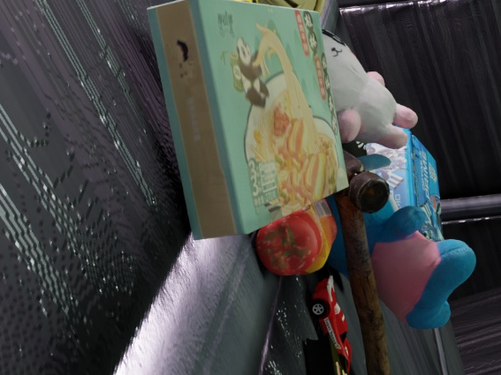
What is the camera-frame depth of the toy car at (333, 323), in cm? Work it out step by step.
Opposite edges: (319, 280), (346, 371)
Real span parallel to the image plane ≈ 8.8 cm
Span in the image = √((346 − 319)² + (371 − 280)²) = 95 px
Focal length ≈ 810 px
Distance from the camera = focal length × real span / span in the image = 810 × 8.8 / 95 = 75.0 cm
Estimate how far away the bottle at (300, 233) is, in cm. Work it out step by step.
Opposite edges: (260, 261), (337, 227)
Real span parallel to the image plane ≈ 7.0 cm
Span in the image = √((337 − 260)² + (261 − 227)²) = 84 px
Distance from the camera = focal length × real span / span in the image = 810 × 7.0 / 84 = 67.5 cm
